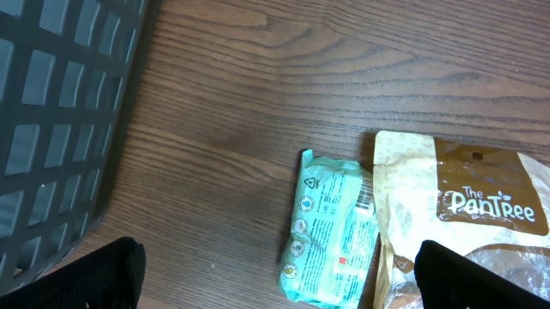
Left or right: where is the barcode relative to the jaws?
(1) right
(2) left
1
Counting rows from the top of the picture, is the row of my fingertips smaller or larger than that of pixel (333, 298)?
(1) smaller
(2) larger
1
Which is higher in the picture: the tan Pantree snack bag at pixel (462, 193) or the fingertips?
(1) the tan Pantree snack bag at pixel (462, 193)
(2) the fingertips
1
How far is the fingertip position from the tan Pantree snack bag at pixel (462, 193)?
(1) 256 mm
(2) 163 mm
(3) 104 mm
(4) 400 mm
2
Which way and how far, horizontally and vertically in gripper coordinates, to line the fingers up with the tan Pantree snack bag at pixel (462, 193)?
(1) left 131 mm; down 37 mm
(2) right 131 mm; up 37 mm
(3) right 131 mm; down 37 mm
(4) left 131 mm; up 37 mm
3
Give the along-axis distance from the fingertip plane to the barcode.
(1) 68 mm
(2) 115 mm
2
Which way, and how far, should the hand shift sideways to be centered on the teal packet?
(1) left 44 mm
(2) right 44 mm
2
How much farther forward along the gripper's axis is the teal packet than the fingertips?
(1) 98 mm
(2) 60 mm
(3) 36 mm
1
